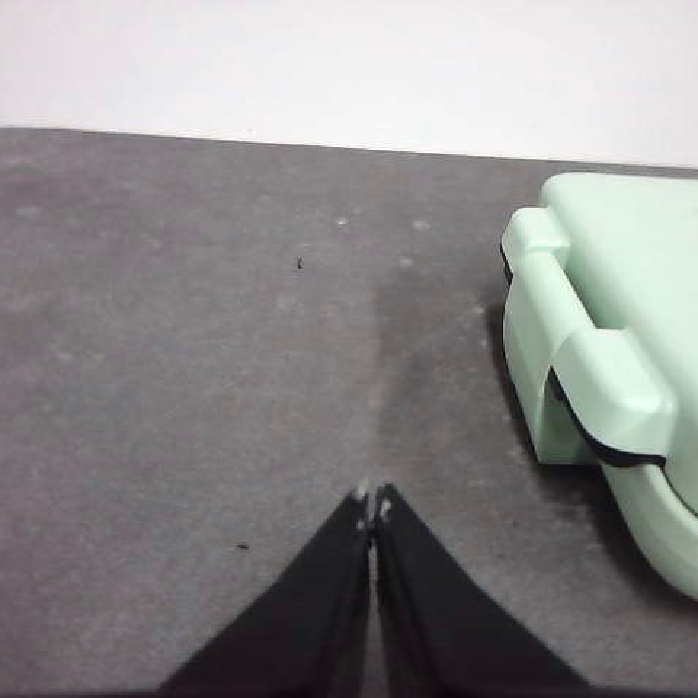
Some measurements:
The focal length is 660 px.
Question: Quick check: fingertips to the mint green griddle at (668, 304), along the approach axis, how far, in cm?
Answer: 14.2 cm.

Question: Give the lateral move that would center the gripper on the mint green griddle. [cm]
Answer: About 11.3 cm right.

